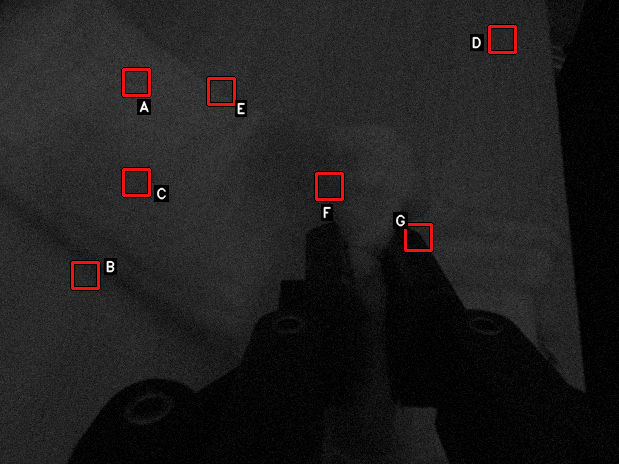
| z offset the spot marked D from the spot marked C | 6.8 cm. |
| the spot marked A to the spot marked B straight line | 7.0 cm. |
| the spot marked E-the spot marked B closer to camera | The spot marked B. |
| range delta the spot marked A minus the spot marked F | 4.2 cm. |
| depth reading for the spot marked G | 9.7 cm. |
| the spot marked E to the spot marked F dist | 7.6 cm. |
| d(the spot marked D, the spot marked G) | 15.2 cm. |
